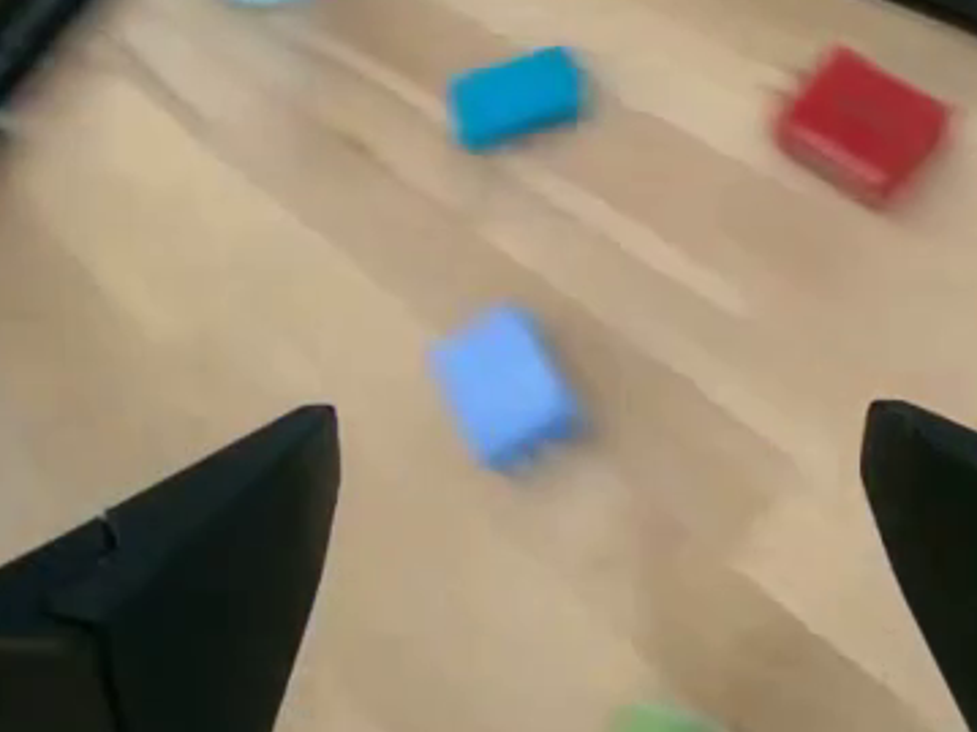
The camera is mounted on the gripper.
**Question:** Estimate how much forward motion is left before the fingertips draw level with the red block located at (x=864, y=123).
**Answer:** 257 millimetres.

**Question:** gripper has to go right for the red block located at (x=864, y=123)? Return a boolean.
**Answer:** True

